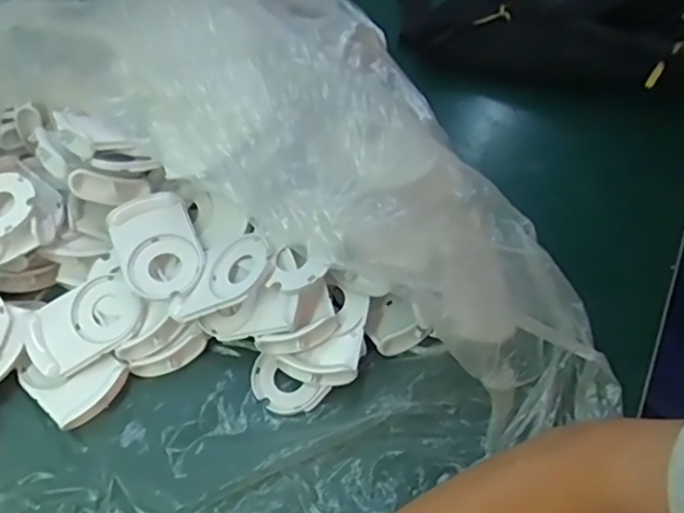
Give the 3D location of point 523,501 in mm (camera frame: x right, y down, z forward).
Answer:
(95, 128, 312)

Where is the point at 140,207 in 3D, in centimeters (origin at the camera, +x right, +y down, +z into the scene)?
(-15.1, -3.6, 44.4)

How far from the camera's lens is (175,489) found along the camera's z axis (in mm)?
385

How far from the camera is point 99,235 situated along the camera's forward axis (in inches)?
18.33

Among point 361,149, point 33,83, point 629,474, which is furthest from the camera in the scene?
point 33,83

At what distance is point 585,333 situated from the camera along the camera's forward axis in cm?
39.2

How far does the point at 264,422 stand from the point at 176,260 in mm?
135

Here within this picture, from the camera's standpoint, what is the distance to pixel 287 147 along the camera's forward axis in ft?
1.303

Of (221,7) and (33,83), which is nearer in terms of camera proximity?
(221,7)

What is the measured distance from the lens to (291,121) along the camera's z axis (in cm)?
39.9

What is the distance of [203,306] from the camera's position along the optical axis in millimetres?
409

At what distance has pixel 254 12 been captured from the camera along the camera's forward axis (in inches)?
16.81

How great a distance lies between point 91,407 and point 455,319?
25.9cm

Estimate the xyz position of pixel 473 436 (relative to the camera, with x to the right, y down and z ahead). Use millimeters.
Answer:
(88, 121, 398)

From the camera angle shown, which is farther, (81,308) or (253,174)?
(81,308)

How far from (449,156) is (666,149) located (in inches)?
12.38

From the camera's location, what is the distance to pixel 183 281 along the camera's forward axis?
0.428 metres

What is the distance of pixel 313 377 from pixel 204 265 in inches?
4.50

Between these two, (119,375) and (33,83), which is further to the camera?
(33,83)

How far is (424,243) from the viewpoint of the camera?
15.11 inches

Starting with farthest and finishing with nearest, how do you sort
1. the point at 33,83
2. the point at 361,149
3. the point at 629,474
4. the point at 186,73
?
the point at 33,83 → the point at 186,73 → the point at 361,149 → the point at 629,474

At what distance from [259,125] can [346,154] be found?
0.213ft

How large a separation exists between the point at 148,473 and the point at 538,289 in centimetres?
28.6
